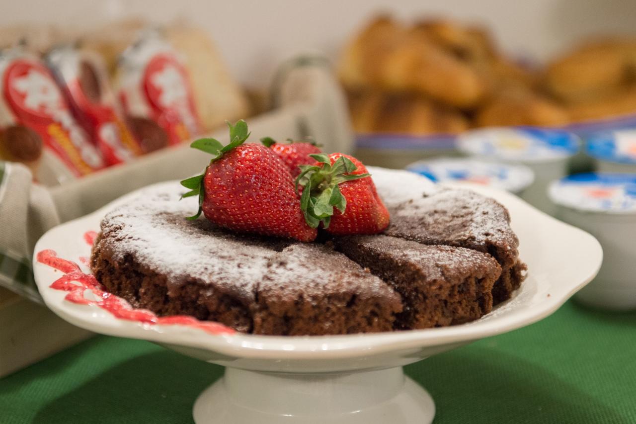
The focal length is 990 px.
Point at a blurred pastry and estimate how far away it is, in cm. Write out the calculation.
Pixel: (407, 65)
Opposite edges: (347, 47), (483, 89)
Apparent size = √((483 − 347)² + (89 − 47)²) = 142 px
Physical size ≈ 10.8 cm
Distance from the camera = focal length × physical size / apparent size = 990 × 10.8 / 142 = 75.3 cm
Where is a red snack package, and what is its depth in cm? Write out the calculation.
Pixel: (93, 102)
Opposite edges: (59, 45), (127, 160)
Apparent size = √((127 − 59)² + (160 − 45)²) = 134 px
Physical size ≈ 7.6 cm
Distance from the camera = focal length × physical size / apparent size = 990 × 7.6 / 134 = 56.1 cm
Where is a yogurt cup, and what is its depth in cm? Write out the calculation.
Pixel: (476, 172)
Opposite edges: (408, 166), (533, 179)
Apparent size = √((533 − 408)² + (179 − 166)²) = 126 px
Physical size ≈ 7.8 cm
Distance from the camera = focal length × physical size / apparent size = 990 × 7.8 / 126 = 61.3 cm
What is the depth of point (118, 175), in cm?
49.4
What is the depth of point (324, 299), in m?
0.365
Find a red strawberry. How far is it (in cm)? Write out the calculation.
Pixel: (247, 189)
Opposite edges: (193, 143), (312, 240)
Apparent size = √((312 − 193)² + (240 − 143)²) = 154 px
Physical size ≈ 6.1 cm
Distance from the camera = focal length × physical size / apparent size = 990 × 6.1 / 154 = 39.2 cm
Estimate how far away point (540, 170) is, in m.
0.640
